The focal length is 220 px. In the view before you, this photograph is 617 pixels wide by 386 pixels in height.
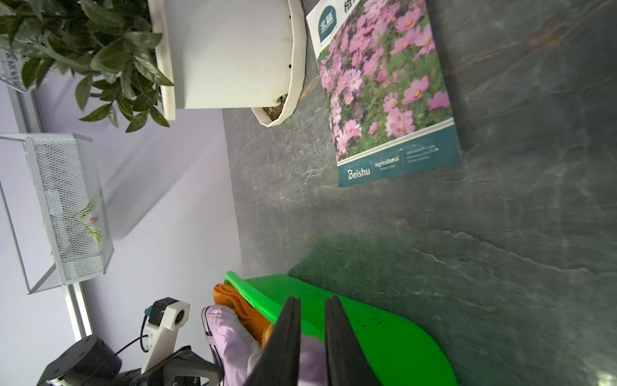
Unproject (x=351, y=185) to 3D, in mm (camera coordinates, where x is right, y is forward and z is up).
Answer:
(41, 205, 4)

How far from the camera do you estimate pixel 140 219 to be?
579 millimetres

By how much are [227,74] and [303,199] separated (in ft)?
0.530

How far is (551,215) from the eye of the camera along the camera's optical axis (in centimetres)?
10.4

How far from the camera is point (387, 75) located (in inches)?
6.06

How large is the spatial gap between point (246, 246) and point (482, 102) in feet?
1.834

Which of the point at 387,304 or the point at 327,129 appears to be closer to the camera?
the point at 387,304

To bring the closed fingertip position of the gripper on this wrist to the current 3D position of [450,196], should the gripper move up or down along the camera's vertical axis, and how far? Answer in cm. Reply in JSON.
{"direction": "up", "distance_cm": 4.7}

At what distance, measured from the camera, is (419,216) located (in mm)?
159

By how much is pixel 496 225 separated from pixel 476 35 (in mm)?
98

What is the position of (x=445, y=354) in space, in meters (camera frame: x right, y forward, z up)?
(0.099, 0.156, -0.111)

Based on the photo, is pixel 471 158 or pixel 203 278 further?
pixel 203 278

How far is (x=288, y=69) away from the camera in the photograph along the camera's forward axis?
0.246 metres

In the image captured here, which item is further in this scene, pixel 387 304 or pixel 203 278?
pixel 203 278

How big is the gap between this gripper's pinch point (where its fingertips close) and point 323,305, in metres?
0.140

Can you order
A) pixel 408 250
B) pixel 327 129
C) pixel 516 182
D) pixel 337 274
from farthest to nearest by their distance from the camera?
1. pixel 337 274
2. pixel 327 129
3. pixel 408 250
4. pixel 516 182

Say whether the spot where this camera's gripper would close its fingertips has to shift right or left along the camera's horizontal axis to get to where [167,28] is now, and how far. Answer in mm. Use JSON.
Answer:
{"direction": "left", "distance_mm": 107}

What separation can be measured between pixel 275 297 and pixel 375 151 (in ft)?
0.582

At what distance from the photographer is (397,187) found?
17.1 centimetres

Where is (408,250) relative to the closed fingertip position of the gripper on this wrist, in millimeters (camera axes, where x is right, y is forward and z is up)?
(79, 76, 6)

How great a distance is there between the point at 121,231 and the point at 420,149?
710 millimetres

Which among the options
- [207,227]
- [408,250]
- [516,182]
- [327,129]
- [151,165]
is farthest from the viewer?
[207,227]

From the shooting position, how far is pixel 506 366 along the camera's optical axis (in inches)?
5.03

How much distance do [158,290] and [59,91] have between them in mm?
506

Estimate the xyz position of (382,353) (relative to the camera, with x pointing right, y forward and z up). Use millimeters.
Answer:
(50, 145, -103)

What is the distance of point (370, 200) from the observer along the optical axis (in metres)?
0.197

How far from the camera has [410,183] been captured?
0.161 m
